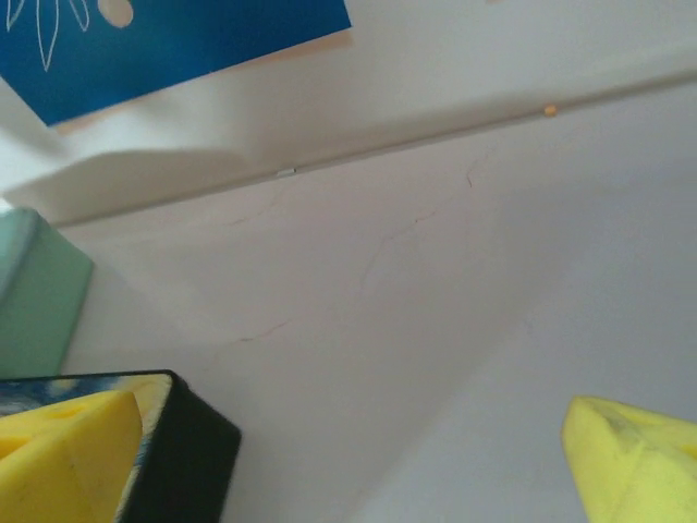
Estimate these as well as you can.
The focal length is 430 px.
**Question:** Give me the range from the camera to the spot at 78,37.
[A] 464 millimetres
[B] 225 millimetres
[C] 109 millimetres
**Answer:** A

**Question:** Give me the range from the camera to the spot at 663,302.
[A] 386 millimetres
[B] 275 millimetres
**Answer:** B

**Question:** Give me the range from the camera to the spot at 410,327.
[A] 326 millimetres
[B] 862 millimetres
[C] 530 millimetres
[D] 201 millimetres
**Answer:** A

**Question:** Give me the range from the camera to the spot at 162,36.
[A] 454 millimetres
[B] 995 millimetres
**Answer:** A

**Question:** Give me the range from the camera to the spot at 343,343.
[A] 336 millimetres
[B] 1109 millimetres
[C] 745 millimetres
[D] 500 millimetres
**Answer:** A

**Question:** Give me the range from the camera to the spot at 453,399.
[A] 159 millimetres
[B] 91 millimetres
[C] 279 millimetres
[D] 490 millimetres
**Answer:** C

